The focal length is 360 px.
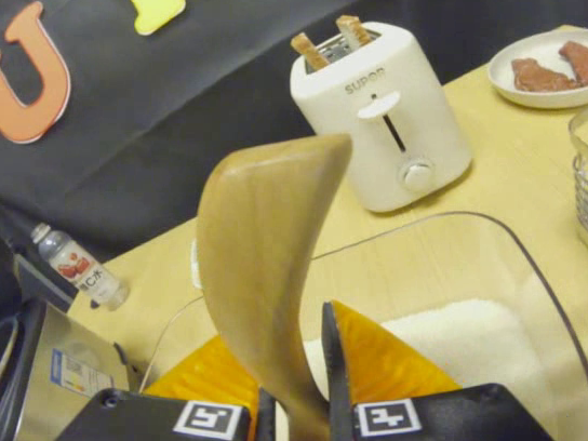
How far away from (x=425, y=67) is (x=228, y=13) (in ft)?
1.42

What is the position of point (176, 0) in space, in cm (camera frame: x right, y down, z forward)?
(-21.8, -44.4, 48.6)

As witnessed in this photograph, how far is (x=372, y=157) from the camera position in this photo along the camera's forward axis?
295 mm

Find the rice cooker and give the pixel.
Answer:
[45,377]

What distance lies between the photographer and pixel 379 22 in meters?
0.49

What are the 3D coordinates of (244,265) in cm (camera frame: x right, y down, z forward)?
(-1.0, 1.1, 7.3)

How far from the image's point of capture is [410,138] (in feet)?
0.90

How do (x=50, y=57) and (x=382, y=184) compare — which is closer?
(x=382, y=184)

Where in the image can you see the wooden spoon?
(263,253)

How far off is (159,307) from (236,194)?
45.8 centimetres

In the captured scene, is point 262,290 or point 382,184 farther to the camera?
point 382,184

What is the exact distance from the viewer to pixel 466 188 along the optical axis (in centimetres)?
31.7

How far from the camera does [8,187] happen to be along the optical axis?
641 mm

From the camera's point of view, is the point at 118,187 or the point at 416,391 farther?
the point at 118,187

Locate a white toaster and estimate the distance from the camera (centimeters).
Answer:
[378, 117], 25.9 centimeters

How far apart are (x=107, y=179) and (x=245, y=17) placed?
18.66 inches

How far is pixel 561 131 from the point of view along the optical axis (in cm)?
28.2

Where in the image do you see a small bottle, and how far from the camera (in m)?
(79, 269), 0.470 m

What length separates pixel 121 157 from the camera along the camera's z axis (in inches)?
25.47

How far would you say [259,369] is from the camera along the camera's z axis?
87 millimetres

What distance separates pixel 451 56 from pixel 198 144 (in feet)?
1.69
